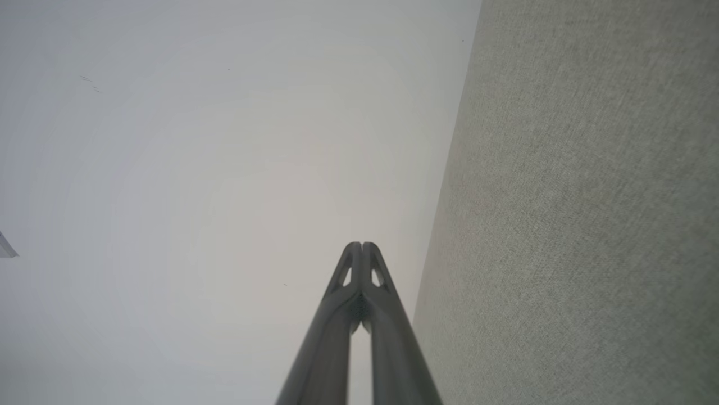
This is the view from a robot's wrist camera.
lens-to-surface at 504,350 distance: 22.0 cm
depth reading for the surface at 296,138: 52.6 cm
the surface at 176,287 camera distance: 63.6 cm
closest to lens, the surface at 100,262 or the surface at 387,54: The surface at 387,54
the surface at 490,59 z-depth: 26.0 cm
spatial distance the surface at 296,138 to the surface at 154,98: 24.6 cm
